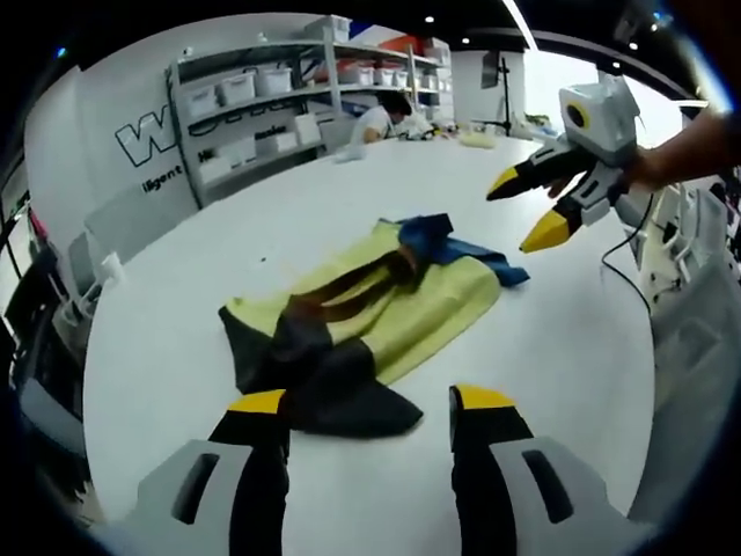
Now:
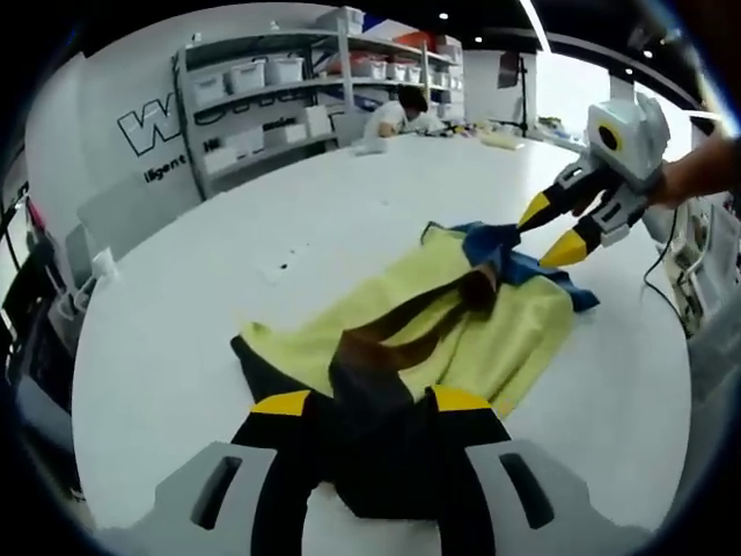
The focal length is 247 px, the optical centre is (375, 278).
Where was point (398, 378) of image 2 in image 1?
[326, 327]
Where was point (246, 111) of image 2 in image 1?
[238, 121]
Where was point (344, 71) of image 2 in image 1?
[331, 79]
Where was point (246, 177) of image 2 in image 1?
[239, 186]
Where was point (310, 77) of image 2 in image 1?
[299, 86]
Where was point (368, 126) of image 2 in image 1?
[355, 132]
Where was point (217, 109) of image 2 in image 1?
[210, 120]
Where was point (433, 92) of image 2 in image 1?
[421, 95]
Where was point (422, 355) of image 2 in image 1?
[350, 313]
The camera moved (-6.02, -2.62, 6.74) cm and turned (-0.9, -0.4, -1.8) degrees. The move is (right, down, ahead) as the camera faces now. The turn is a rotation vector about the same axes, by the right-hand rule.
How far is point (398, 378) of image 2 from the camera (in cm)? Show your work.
Match in image 1: (326, 327)
Lens distortion: small
Without the rotation = (326, 327) rotated by (0.9, 0.4, 1.8) degrees = (326, 321)
Shift in x = 326 - 398 = -72 px
Pixels from centre = 326 - 375 = -49 px
Depth = (focal length * move right - pixels from centre * move ahead) / shift = (247 * (-6.02) - (-49) * 6.74) / (-72) = (-1486.94 - (-330.26)) / (-72) = -1156.68 / (-72) = 16.1 cm
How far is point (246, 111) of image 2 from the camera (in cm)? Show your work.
Match in image 1: (238, 121)
Lens distortion: too large to triangulate
Estimated depth: about 177.3 cm
